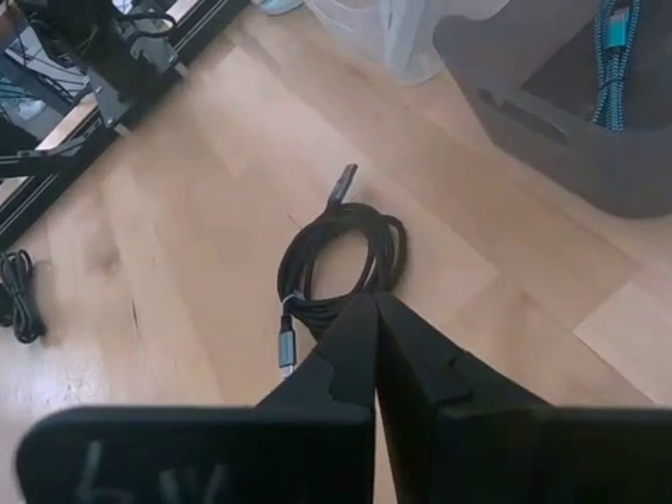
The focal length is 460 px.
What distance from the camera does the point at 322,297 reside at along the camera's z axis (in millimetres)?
307

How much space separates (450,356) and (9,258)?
0.611m

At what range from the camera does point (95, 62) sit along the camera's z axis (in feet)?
1.701

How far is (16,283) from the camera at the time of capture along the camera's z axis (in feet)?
1.624

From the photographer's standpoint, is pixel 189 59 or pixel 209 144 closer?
pixel 209 144

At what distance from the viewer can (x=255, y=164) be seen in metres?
0.407

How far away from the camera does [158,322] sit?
377 millimetres

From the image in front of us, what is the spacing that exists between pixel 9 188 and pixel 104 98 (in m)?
0.198

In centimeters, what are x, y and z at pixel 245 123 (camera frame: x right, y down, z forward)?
(-8.9, -12.6, 44.3)

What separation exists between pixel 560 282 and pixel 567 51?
0.164 meters

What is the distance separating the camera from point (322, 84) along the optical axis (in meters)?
0.410

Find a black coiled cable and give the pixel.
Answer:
(335, 266)

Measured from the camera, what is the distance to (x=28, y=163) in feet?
1.786

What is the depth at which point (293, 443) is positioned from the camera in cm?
3.5

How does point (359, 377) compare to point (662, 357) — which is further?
point (662, 357)

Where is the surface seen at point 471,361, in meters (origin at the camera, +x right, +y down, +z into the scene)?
(0.022, 0.018, 0.074)

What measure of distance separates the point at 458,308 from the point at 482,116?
114mm

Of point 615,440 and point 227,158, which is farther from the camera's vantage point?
point 227,158
